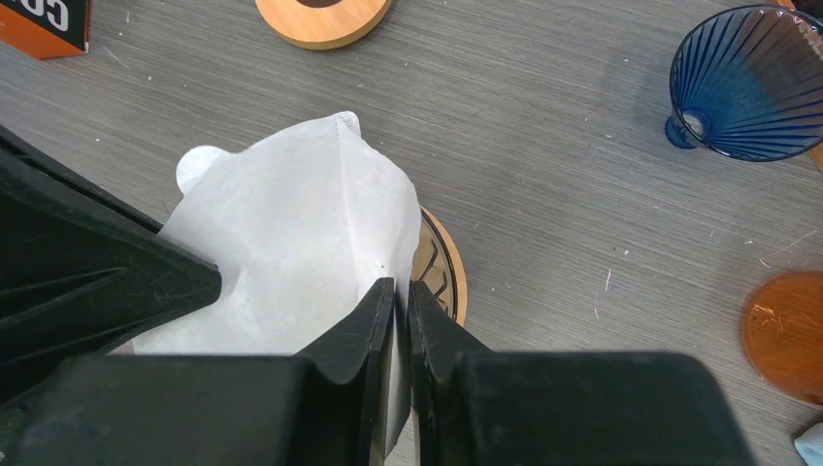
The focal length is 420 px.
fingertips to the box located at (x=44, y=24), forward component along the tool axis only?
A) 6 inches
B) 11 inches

B

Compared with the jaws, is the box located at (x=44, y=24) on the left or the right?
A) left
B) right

A

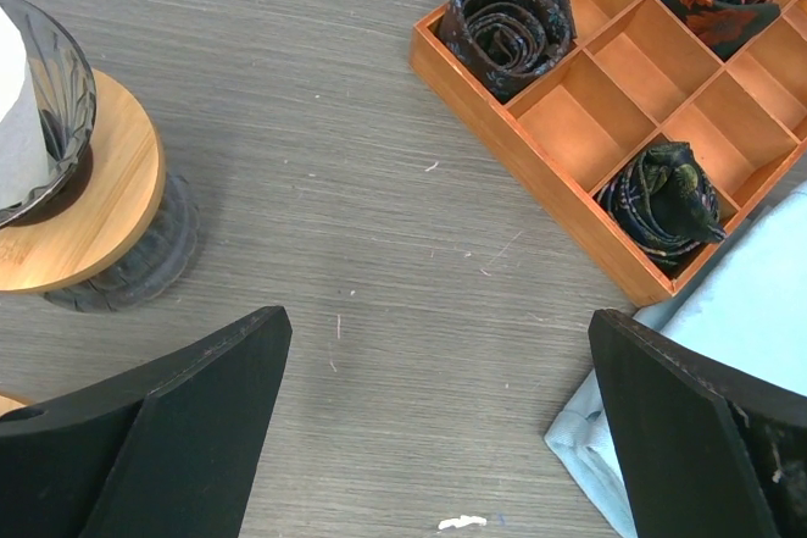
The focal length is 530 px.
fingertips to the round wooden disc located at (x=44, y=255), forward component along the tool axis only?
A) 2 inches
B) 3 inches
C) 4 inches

B

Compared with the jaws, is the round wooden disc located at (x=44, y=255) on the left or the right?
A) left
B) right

A

